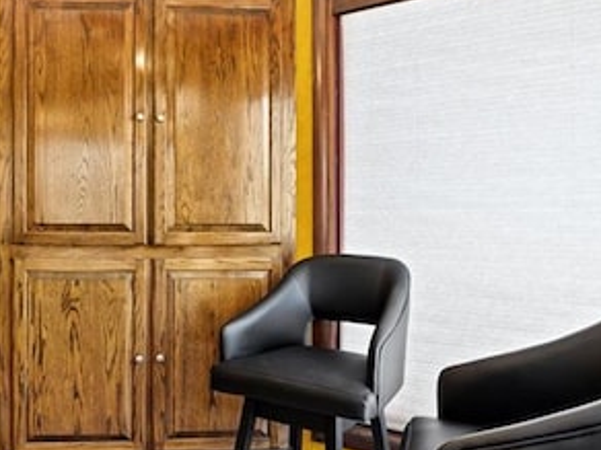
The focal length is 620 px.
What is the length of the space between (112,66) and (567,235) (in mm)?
1855

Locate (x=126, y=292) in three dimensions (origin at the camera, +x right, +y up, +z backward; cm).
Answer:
(-76, -29, -259)

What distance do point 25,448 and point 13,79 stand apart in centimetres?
159

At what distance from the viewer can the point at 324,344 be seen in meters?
2.80

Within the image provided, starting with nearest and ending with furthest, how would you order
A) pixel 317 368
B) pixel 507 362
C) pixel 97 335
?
pixel 507 362 < pixel 317 368 < pixel 97 335

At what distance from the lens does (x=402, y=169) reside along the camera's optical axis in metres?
2.67

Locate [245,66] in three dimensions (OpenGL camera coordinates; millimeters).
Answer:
(-251, 696, -2721)

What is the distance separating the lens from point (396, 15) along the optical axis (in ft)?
8.77

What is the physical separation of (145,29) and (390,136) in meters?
1.13

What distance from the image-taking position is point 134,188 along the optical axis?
2.58m

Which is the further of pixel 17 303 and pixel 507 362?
pixel 17 303

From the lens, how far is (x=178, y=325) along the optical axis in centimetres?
266

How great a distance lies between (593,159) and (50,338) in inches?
84.9

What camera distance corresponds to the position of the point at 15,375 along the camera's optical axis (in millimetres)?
2483

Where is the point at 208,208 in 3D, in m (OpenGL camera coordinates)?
(-0.41, 0.07, -2.68)

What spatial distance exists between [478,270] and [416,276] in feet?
0.79

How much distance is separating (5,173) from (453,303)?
190cm

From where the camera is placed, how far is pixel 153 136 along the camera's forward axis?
102 inches

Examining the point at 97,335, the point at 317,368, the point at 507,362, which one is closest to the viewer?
the point at 507,362

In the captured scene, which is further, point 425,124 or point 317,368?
point 425,124

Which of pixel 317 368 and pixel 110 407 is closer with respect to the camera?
pixel 317 368

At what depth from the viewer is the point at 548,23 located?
2.38 m

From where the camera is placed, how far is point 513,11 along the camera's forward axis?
245cm
